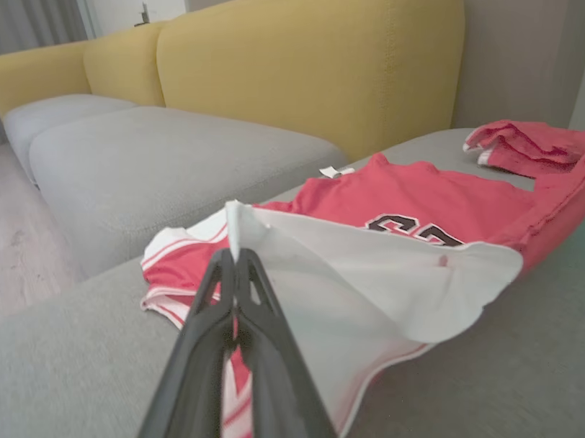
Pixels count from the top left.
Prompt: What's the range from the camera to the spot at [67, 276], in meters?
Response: Around 0.97m.

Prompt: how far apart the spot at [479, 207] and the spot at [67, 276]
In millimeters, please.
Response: Roughly 1068mm in a straight line.

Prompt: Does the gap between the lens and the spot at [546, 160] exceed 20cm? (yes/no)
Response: Yes.

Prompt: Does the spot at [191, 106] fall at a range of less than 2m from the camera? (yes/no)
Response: Yes.

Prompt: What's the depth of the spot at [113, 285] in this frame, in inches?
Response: Around 13in.

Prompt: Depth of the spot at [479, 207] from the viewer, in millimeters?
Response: Somewhere near 398mm.

